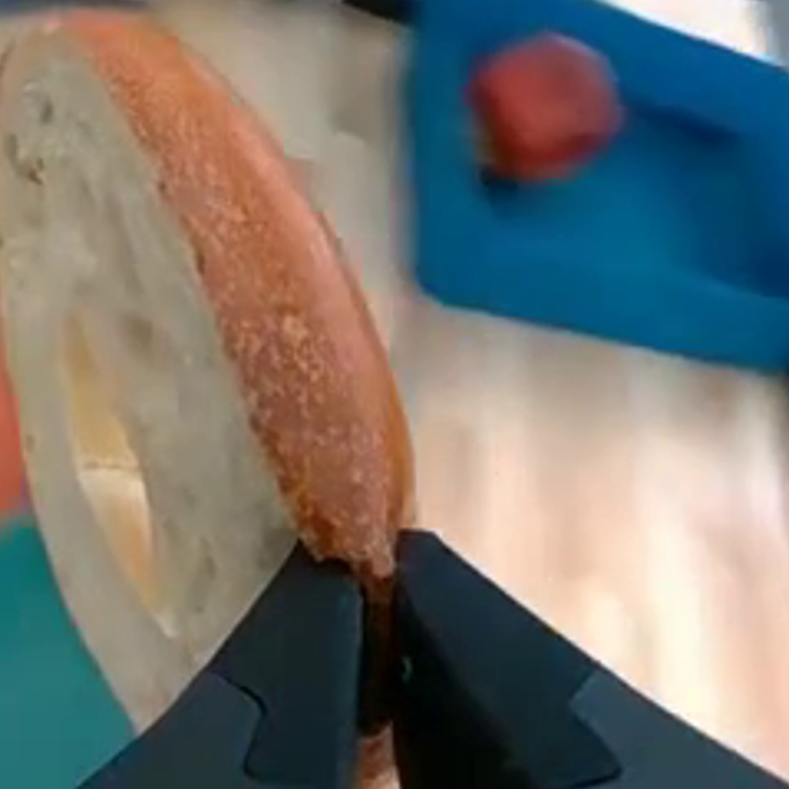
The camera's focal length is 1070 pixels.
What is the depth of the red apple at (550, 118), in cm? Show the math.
Actual span ≈ 7.0 cm
Endpoints: (527, 42), (566, 171)
Apparent span = √((566 − 527)² + (171 − 42)²) = 135 px
Distance from the camera = focal length × actual span ÷ apparent span = 1070 × 7.0 ÷ 135 = 55.5 cm
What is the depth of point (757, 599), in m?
0.517
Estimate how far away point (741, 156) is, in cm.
66.8
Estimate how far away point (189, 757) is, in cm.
6.1
